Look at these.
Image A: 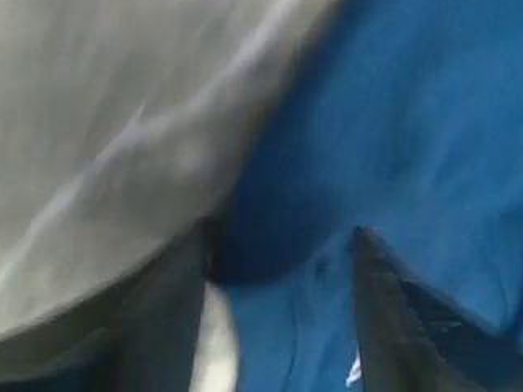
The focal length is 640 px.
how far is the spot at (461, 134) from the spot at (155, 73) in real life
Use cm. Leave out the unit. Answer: 9
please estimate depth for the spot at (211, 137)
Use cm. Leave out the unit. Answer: 14
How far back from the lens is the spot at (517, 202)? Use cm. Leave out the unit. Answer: 19
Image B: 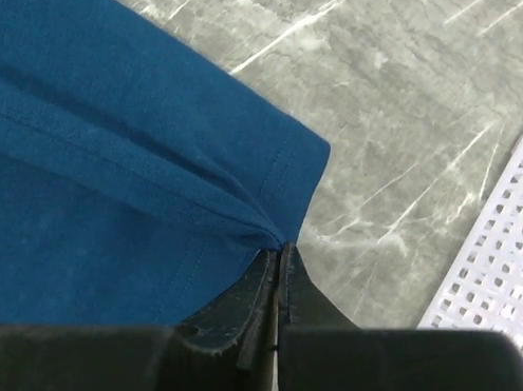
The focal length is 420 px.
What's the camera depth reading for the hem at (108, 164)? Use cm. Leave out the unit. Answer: 16
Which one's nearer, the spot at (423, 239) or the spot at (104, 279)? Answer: spot at (104, 279)
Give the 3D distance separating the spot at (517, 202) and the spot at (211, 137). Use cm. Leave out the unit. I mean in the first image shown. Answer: 10
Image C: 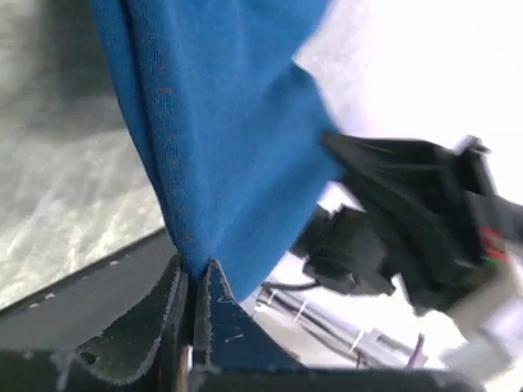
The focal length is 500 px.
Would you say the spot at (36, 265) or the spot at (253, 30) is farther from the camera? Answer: spot at (253, 30)
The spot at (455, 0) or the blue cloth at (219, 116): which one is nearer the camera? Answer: blue cloth at (219, 116)
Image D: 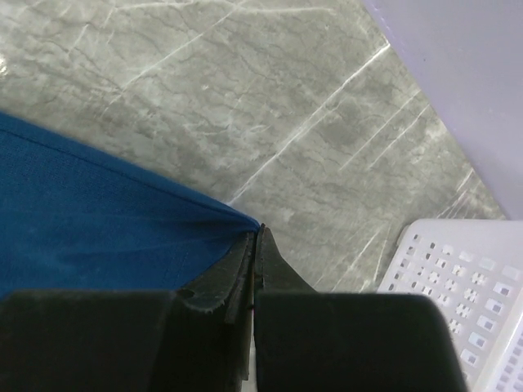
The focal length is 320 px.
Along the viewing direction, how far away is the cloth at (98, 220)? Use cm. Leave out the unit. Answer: 15
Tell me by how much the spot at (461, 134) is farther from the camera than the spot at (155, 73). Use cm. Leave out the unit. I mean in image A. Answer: 4
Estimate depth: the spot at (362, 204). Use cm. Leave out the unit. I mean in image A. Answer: 17
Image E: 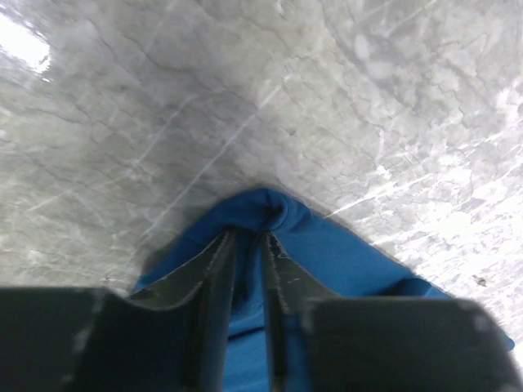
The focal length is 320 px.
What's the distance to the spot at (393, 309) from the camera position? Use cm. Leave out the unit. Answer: 3
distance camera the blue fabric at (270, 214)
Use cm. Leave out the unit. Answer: 15
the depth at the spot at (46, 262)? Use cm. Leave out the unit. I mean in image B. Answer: 16
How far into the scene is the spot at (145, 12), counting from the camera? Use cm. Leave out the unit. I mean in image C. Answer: 15
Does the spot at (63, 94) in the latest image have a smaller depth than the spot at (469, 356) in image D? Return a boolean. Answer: true
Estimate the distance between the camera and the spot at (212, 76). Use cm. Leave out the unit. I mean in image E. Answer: 10
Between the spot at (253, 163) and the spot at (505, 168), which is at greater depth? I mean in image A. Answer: spot at (505, 168)
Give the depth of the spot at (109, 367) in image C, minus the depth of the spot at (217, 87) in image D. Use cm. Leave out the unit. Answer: -9
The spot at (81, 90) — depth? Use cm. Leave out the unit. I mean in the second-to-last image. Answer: 13
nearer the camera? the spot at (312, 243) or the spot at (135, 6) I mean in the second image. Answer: spot at (135, 6)
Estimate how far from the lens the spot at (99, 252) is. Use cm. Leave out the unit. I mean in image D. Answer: 16
